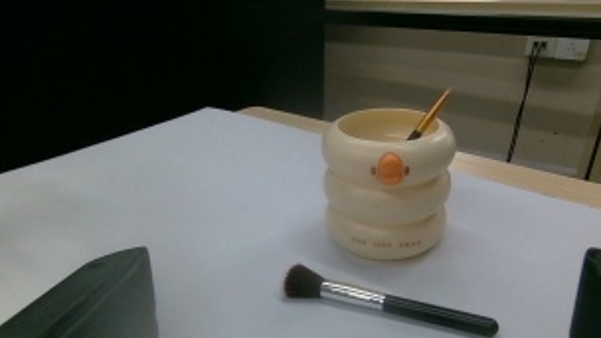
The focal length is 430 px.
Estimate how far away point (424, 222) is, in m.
0.33
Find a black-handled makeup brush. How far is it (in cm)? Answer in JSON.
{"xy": [305, 285], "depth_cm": 30.9}
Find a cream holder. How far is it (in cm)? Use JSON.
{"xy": [386, 176], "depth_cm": 29.5}
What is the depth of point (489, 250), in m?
0.35
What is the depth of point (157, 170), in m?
0.52
